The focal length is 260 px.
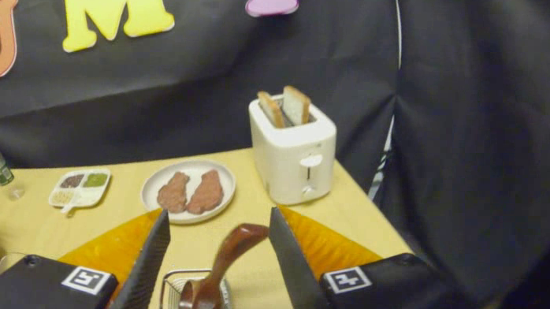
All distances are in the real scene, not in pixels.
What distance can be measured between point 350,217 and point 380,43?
27.20 inches

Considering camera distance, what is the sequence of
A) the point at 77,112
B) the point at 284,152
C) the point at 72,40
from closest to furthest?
the point at 284,152
the point at 72,40
the point at 77,112

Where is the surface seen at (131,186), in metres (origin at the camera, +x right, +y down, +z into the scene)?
(-0.340, 0.101, 0.542)

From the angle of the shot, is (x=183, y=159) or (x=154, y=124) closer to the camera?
(x=183, y=159)

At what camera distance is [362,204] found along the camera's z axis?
473 mm

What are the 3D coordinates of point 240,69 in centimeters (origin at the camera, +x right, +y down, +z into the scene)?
(-9.6, -28.3, 70.4)

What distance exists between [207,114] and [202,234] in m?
0.45

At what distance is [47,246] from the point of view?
0.33 metres

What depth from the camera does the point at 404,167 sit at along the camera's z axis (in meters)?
0.94

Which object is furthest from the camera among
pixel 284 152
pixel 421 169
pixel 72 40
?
pixel 421 169

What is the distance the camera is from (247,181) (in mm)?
565

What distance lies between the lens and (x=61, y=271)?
5.6cm

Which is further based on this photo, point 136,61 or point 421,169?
point 421,169

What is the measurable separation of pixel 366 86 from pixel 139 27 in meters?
0.78

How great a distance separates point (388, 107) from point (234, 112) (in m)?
0.60

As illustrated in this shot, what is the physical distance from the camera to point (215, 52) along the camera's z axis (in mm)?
654

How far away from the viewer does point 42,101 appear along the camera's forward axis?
53.7 centimetres

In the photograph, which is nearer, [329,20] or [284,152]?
[284,152]

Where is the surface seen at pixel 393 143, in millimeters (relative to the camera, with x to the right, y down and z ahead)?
(499, -32, 975)

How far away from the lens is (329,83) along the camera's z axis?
80.7 cm

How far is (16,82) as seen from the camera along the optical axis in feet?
1.51

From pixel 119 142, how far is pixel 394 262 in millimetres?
829

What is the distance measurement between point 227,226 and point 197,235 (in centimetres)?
5.8
